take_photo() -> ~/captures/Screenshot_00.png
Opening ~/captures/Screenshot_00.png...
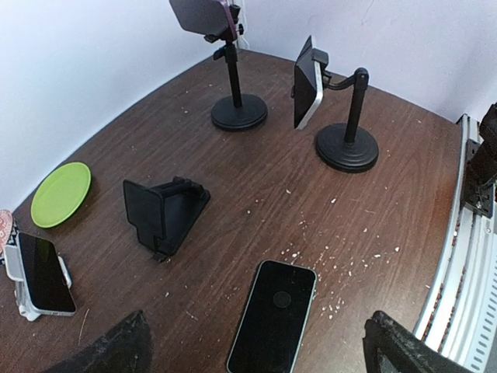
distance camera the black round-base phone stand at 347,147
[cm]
41.0 cm
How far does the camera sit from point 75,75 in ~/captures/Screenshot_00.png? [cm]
43.6 cm
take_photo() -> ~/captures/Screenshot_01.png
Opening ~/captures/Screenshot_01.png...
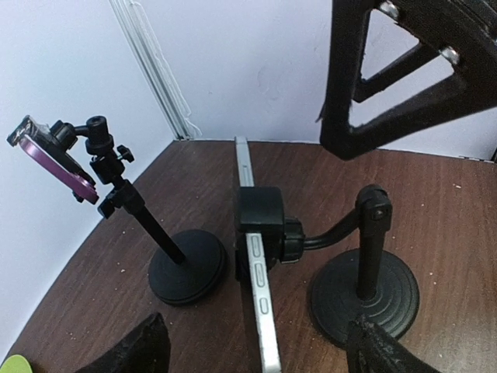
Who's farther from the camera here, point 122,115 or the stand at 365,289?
point 122,115
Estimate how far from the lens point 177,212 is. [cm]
41.8 cm
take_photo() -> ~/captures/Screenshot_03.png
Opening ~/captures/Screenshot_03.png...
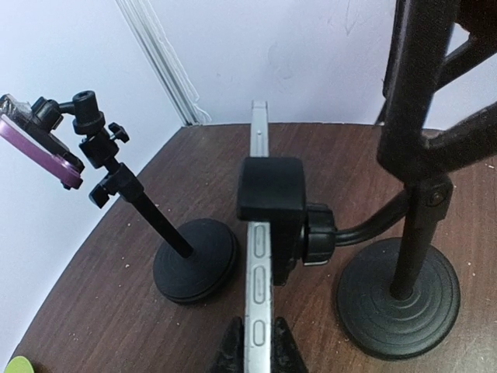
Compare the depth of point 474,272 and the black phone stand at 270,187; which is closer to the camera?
the black phone stand at 270,187
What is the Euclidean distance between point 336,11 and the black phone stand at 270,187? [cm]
37.4 cm
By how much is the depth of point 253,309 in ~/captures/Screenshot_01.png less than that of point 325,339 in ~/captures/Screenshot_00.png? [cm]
15.6 cm
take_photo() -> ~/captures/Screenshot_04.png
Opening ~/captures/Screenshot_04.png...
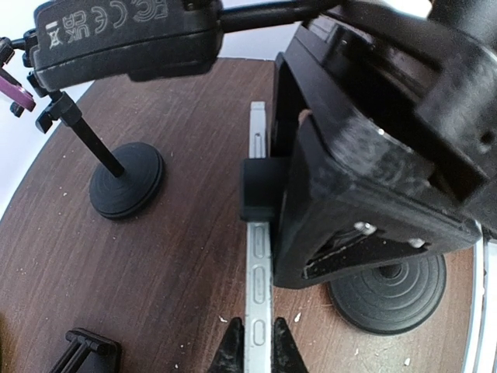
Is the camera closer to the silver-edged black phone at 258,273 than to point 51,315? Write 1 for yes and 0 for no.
1
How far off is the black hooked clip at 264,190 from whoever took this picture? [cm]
8.4 cm
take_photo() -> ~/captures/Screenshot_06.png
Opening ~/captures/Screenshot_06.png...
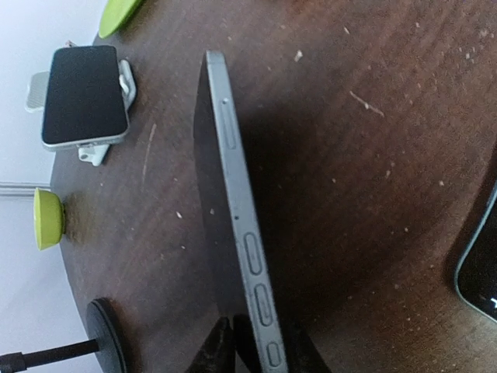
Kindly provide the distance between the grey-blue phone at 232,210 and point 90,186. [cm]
29.4 cm
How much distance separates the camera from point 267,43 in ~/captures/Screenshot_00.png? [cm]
72.5 cm
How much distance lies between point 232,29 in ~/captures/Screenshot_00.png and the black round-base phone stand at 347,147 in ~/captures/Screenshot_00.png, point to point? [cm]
25.7 cm
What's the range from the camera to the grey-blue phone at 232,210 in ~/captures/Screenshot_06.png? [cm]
7.0 cm
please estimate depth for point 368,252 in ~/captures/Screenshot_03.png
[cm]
21.8 cm
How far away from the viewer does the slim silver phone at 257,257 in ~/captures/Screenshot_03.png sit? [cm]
7.7 cm
